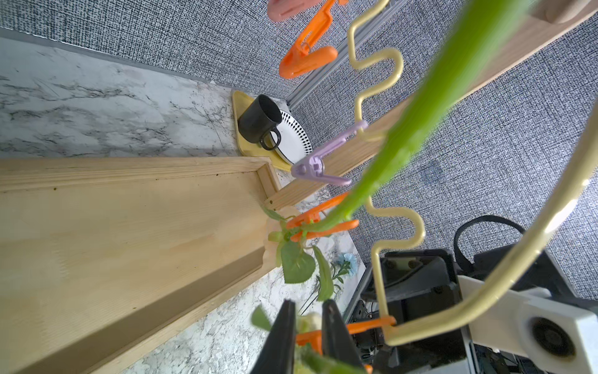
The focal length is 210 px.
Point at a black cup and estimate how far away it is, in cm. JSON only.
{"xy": [260, 120], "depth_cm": 51.6}
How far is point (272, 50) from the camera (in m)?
0.606
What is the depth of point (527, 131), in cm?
56.6
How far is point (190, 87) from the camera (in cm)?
48.8
